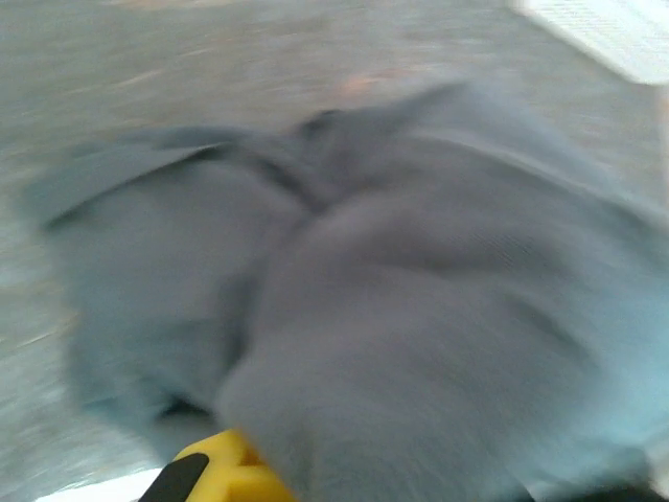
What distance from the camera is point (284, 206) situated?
27.8cm

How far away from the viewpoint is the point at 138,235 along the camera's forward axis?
25.0 cm

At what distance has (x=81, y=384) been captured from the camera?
236 mm

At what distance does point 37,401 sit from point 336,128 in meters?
0.26

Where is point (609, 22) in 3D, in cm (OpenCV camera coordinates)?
(30.5, -25.0, 44.3)

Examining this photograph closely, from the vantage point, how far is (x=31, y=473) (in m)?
0.22

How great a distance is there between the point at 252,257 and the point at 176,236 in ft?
0.16

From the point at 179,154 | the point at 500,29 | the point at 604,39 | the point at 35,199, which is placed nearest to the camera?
the point at 35,199

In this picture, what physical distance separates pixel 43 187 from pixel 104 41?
3.96 inches

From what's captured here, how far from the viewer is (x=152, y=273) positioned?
24.7 centimetres

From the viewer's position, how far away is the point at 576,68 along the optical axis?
0.51 m

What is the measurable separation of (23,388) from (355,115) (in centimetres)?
27.8

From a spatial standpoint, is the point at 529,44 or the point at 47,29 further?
the point at 529,44

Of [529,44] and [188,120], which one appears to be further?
[529,44]

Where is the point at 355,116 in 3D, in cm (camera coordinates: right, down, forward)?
(2.0, -10.4, 31.7)

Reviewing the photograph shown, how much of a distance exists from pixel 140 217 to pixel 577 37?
1.749 feet

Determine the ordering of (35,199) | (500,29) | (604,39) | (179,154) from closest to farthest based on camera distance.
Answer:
(35,199) < (179,154) < (500,29) < (604,39)

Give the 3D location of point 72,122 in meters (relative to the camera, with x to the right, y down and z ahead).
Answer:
(-0.154, -0.077, 0.244)

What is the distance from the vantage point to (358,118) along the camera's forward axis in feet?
1.03

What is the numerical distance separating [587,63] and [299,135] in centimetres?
43.9

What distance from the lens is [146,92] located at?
0.872ft

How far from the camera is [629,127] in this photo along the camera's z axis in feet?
1.84

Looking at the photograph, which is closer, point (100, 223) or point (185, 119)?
point (100, 223)
